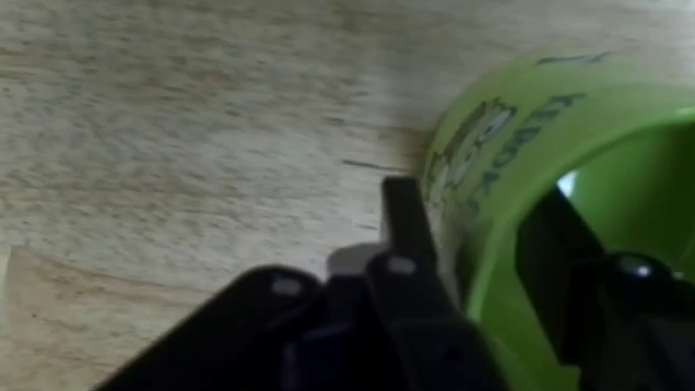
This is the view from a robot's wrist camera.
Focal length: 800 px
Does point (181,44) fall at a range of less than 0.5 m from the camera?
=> Yes
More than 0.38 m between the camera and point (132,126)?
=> No
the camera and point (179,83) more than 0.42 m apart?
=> No
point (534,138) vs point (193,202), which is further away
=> Point (193,202)
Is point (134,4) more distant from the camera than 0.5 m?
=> No
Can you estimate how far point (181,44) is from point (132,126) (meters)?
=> 0.028 m
